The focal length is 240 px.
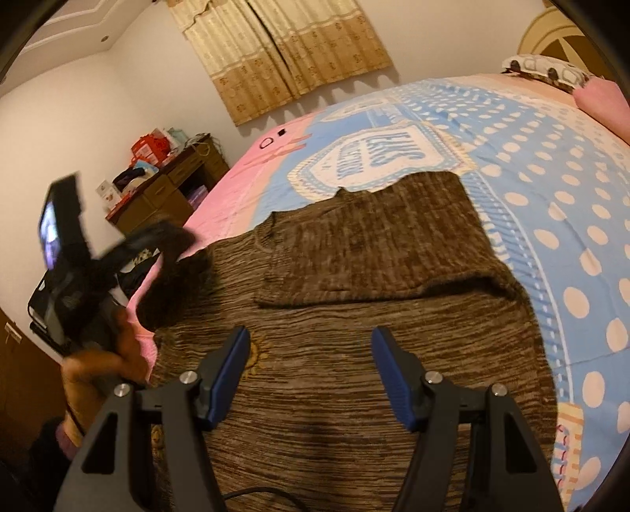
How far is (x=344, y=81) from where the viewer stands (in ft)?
5.08

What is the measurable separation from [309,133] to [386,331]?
0.79 meters

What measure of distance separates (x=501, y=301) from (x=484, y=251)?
0.143ft

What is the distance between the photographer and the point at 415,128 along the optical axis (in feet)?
1.36

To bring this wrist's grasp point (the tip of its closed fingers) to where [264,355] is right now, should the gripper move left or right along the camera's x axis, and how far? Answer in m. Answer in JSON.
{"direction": "left", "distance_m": 0.039}

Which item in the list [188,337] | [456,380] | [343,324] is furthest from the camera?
[188,337]

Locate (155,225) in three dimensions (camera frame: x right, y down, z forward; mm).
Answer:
(-98, -28, 131)

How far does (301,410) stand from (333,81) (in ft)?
7.01

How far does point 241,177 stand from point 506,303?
2.272 feet

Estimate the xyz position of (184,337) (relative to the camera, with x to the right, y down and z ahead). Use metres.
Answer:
(-0.141, 0.079, 0.244)

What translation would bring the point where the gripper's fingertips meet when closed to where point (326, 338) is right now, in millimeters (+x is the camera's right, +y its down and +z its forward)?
(15, 19, 60)

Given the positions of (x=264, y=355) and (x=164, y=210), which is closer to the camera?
(x=264, y=355)

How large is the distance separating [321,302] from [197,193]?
2017mm

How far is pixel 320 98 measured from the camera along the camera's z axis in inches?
66.65

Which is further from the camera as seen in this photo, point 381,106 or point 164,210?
point 164,210

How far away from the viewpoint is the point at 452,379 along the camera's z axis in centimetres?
12.0

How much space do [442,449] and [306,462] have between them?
12.4 centimetres

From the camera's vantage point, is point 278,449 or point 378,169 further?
point 378,169

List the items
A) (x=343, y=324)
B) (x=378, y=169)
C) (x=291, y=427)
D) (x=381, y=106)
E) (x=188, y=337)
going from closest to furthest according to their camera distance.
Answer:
(x=291, y=427) < (x=343, y=324) < (x=188, y=337) < (x=378, y=169) < (x=381, y=106)

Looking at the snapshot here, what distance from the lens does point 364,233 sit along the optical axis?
0.24 metres

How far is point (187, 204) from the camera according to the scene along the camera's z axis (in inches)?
65.23

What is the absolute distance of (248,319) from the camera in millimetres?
239

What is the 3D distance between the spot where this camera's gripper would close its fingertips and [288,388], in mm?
72

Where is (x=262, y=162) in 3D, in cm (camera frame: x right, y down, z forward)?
(-13.8, -32.9, 68.4)

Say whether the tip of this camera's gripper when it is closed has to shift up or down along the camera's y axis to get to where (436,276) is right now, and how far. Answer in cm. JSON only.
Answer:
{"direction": "up", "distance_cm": 3.1}

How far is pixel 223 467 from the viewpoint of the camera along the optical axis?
138 millimetres

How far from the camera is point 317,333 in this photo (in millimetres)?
195
